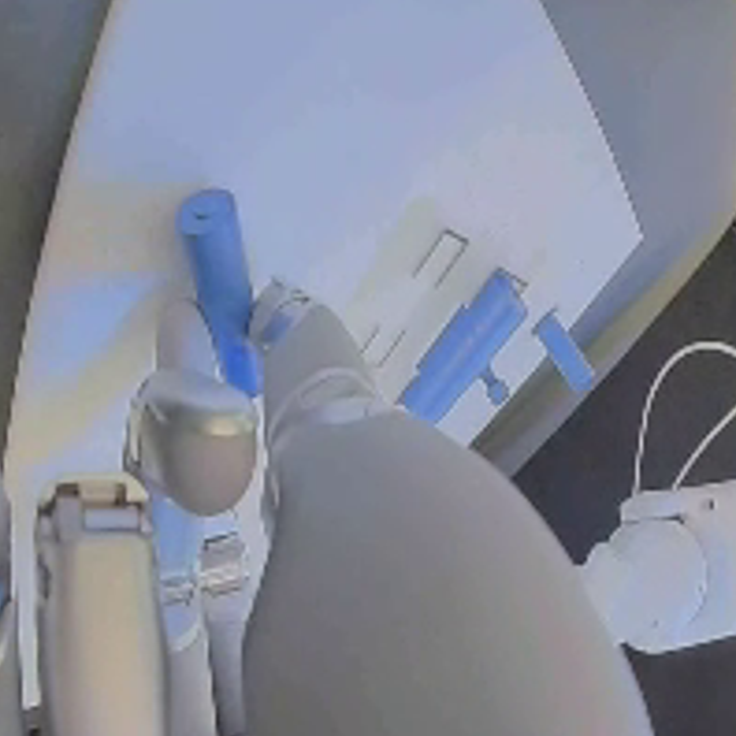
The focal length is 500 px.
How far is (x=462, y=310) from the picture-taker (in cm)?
19.9

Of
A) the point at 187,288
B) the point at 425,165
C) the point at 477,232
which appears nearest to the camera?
the point at 187,288

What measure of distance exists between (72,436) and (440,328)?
13.9 cm

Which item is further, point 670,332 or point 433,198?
point 670,332

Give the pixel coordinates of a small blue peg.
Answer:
(213,254)

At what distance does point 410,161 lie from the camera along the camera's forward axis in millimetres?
150

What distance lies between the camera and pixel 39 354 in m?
0.108

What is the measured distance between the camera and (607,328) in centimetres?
51.5

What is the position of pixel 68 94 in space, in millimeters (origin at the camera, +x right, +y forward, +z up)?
(-56, 81, 44)

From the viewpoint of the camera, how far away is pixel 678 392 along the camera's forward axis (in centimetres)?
69.4

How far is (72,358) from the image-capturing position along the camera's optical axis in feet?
0.379

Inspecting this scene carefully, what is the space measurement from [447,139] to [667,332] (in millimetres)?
704

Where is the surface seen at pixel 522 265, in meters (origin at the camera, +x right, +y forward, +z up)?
(0.078, 0.247, 0.042)

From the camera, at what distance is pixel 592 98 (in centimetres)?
19.2

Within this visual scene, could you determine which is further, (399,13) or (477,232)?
(477,232)

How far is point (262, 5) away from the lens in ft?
0.301

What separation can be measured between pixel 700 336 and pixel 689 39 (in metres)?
0.583
